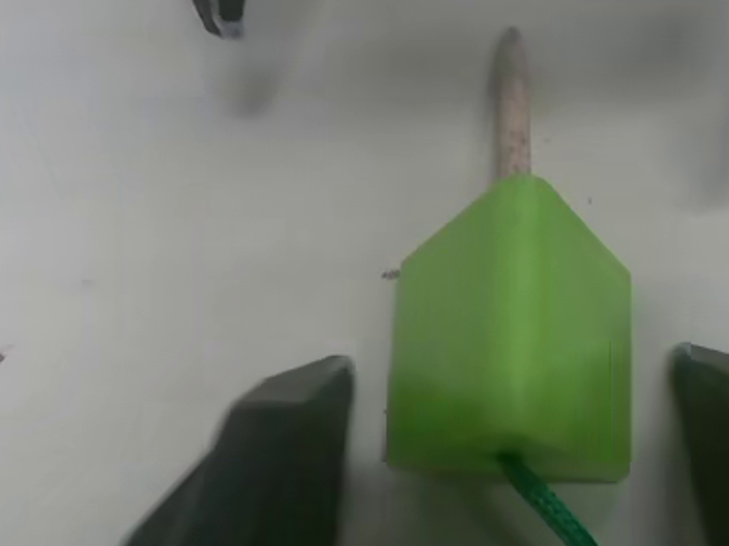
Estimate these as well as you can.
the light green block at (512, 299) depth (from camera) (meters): 0.076
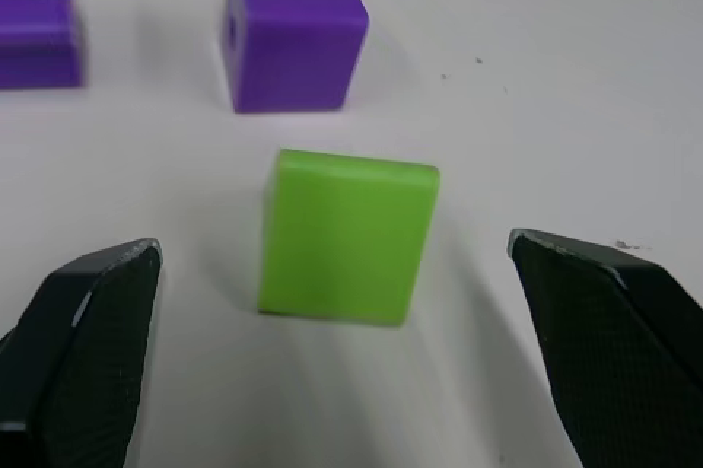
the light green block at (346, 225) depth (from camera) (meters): 0.112
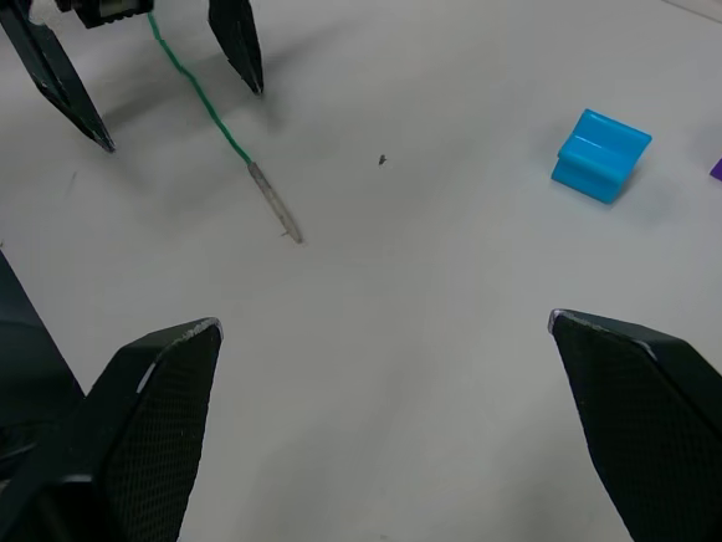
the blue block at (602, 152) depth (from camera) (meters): 0.216
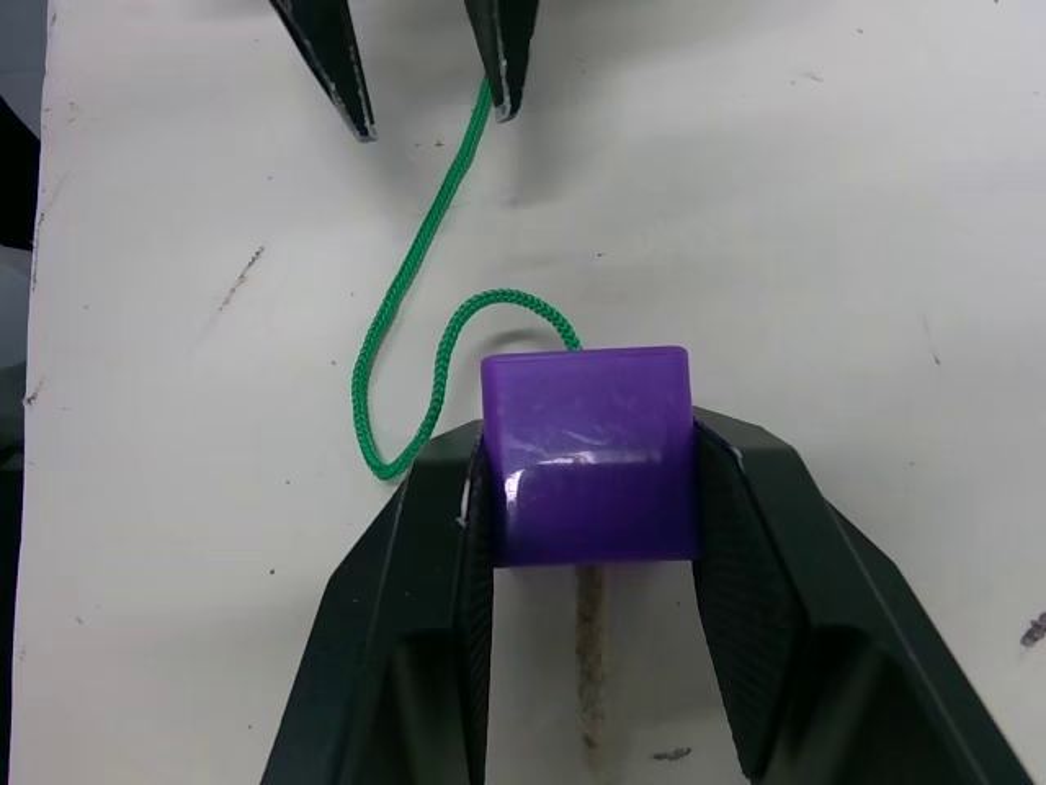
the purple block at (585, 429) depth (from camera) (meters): 0.085
